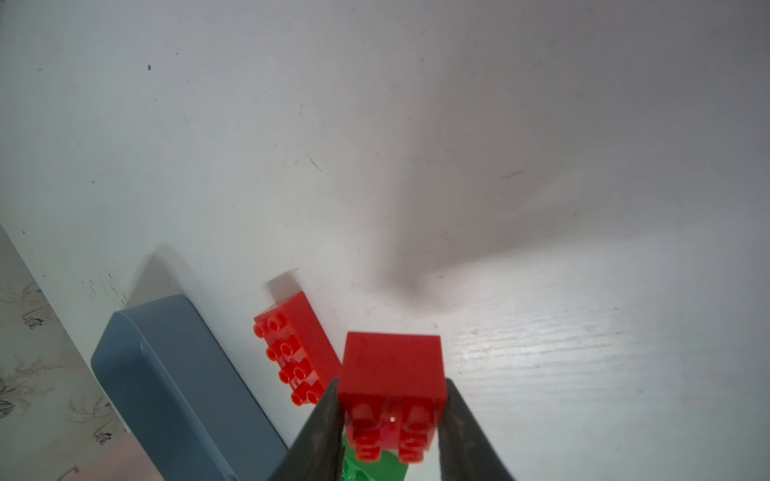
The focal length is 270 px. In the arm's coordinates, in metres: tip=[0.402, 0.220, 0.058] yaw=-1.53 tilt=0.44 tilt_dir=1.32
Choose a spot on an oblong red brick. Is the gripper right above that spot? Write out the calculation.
Oblong red brick: pixel (293, 353)
Going straight down, the gripper lands at: (389, 392)
Gap right in the image ≈ -0.078 m
Gap up in the image ≈ -0.037 m (measured in the arm's xy plane; from this camera angle, the point appears above the landing spot)
Image right, in the arm's axes = (cos(yaw), sin(yaw)) = (cos(-1.53), sin(-1.53)) = (0.041, -0.999)
Image up, in the arm's axes = (-sin(yaw), cos(yaw)) = (0.999, 0.041)
Move = gap right * image right + gap up * image up = -0.078 * (0.041, -0.999) + (-0.037) * (0.999, 0.041) = (-0.040, 0.076) m
Goal = tip + move = (0.402, 0.220) + (-0.040, 0.076) = (0.362, 0.296) m
Distance to move = sqrt((-0.040)^2 + 0.076^2) = 0.086 m
Lined up (within 0.02 m)? 0.086 >= 0.02, so no
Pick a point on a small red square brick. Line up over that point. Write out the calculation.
Small red square brick: pixel (392, 369)
Going straight down, the gripper lands at: (389, 392)
Gap right in the image ≈ 0.005 m
Gap up in the image ≈ 0.018 m
Image right, in the arm's axes = (cos(yaw), sin(yaw)) = (cos(-1.53), sin(-1.53)) = (0.041, -0.999)
Image up, in the arm's axes = (-sin(yaw), cos(yaw)) = (0.999, 0.041)
Move = gap right * image right + gap up * image up = 0.005 * (0.041, -0.999) + 0.018 * (0.999, 0.041) = (0.018, -0.004) m
Goal = tip + move = (0.402, 0.220) + (0.018, -0.004) = (0.420, 0.216) m
Distance to move = sqrt(0.018^2 + (-0.004)^2) = 0.018 m
Already lined up (within 0.02 m)? 0.018 < 0.02, so yes
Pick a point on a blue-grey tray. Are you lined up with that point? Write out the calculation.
Blue-grey tray: pixel (174, 375)
Going straight down, the gripper lands at: (389, 392)
Gap right in the image ≈ -0.187 m
Gap up in the image ≈ -0.082 m (measured in the arm's xy plane; from this camera angle, the point appears above the landing spot)
Image right, in the arm's axes = (cos(yaw), sin(yaw)) = (cos(-1.53), sin(-1.53)) = (0.041, -0.999)
Image up, in the arm's axes = (-sin(yaw), cos(yaw)) = (0.999, 0.041)
Move = gap right * image right + gap up * image up = -0.187 * (0.041, -0.999) + (-0.082) * (0.999, 0.041) = (-0.090, 0.183) m
Goal = tip + move = (0.402, 0.220) + (-0.090, 0.183) = (0.312, 0.403) m
Distance to move = sqrt((-0.090)^2 + 0.183^2) = 0.204 m
Lined up (within 0.02 m)? 0.204 >= 0.02, so no
